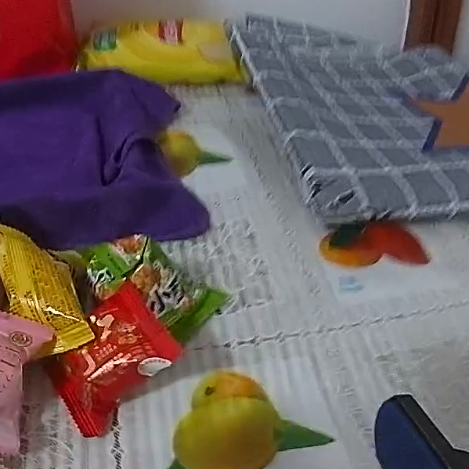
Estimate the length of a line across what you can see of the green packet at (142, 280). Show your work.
Real span ≈ 7.4 cm
Endpoints: (94, 246), (202, 324)
Span in pixels = √((202 − 94)² + (324 − 246)²) = 133 px
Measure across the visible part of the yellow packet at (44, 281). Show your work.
Real span ≈ 3.5 cm
Endpoints: (7, 295), (70, 272)
Span in pixels = √((70 − 7)² + (295 − 272)²) = 67 px
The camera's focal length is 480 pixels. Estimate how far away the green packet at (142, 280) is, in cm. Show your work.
Depth = focal length × real span / span in pixels = 480 × 7.4 / 133 = 26.7 cm
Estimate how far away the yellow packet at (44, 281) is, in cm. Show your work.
Depth = focal length × real span / span in pixels = 480 × 3.5 / 67 = 25.1 cm
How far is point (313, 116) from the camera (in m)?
0.37
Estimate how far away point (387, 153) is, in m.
0.35
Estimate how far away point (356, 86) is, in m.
0.45
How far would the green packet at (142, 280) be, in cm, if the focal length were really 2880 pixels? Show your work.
Depth = focal length × real span / span in pixels = 2880 × 7.4 / 133 = 160.2 cm
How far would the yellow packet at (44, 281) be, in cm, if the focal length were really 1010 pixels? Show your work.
Depth = focal length × real span / span in pixels = 1010 × 3.5 / 67 = 52.8 cm
